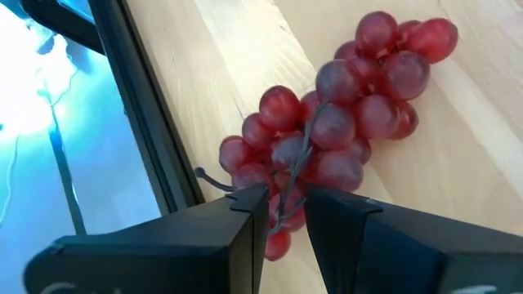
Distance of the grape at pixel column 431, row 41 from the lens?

10.5 cm

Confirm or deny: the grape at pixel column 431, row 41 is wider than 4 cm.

no

